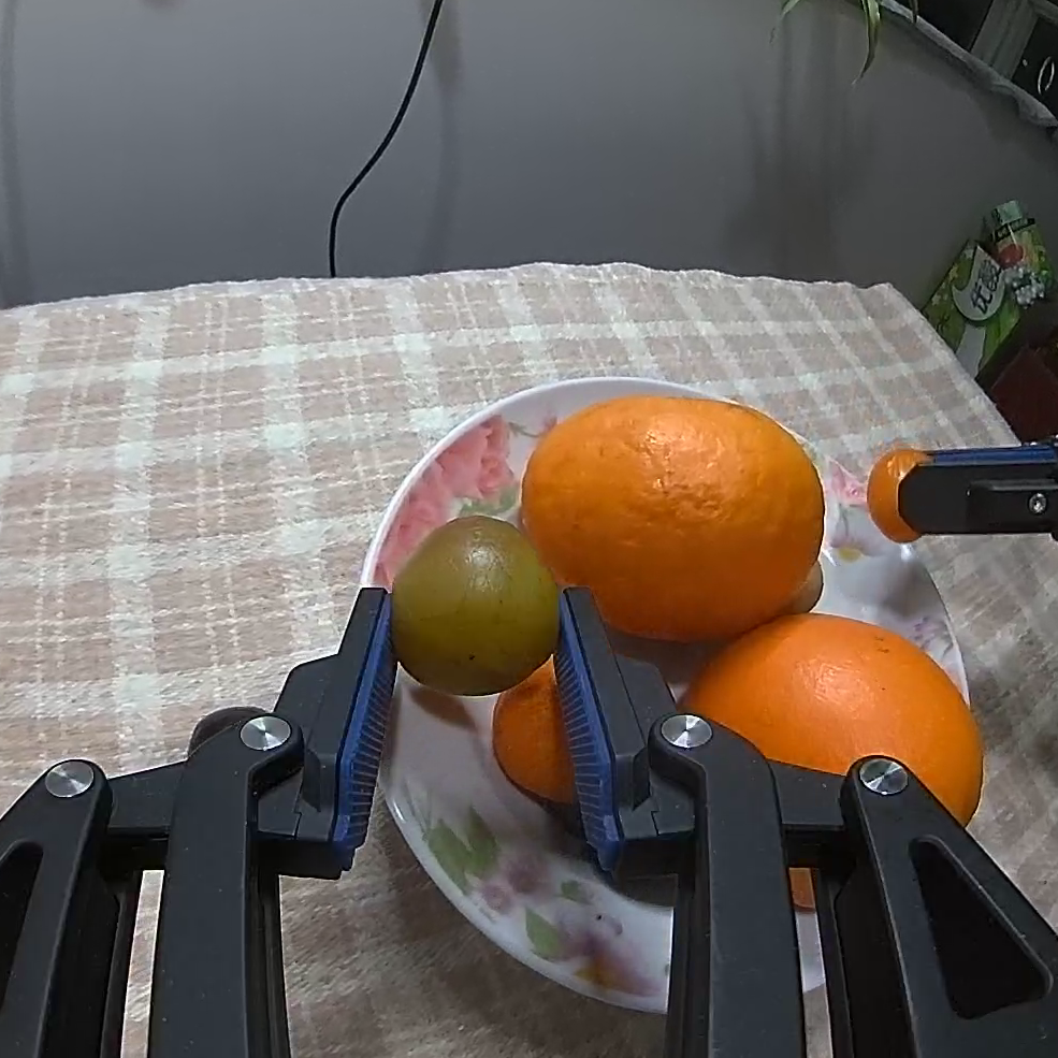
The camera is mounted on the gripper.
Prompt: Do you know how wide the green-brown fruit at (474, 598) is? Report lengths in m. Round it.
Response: 0.03 m

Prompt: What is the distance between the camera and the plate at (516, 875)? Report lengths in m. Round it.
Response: 0.11 m

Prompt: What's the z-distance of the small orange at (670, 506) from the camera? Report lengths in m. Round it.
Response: 0.13 m

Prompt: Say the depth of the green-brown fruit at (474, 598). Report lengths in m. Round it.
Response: 0.11 m

